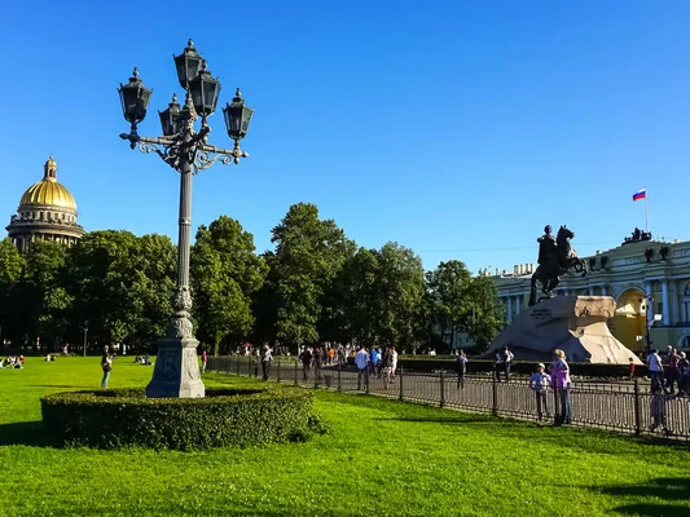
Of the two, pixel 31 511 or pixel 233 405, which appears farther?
pixel 233 405

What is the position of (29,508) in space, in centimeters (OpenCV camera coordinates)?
(-376, 298, 776)

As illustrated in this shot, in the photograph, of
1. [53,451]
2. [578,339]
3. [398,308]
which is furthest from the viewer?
[398,308]

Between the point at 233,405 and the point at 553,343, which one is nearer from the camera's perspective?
the point at 233,405

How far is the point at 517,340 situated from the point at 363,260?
27.8 m

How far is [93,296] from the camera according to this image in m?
68.3

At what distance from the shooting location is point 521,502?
8.22 metres

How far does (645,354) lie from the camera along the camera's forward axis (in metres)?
45.8

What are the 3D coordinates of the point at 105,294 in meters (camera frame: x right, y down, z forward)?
(-24.53, 3.65, 66.74)

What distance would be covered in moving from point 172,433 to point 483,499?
229 inches

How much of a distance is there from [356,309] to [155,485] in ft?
178

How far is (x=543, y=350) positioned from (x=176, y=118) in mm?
24757

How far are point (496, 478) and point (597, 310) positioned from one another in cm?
2613

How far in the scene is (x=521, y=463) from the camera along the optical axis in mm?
10735

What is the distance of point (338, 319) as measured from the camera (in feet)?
213

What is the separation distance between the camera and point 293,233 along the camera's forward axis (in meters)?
69.4

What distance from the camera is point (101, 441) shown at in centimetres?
1171

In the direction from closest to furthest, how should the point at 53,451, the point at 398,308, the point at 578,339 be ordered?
the point at 53,451
the point at 578,339
the point at 398,308

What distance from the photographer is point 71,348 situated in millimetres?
78463

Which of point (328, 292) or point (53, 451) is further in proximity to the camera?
point (328, 292)

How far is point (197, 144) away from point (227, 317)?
153ft

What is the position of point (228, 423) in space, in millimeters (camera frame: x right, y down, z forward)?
(-2120, 3003, 11861)

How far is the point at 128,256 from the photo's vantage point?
65.3 m
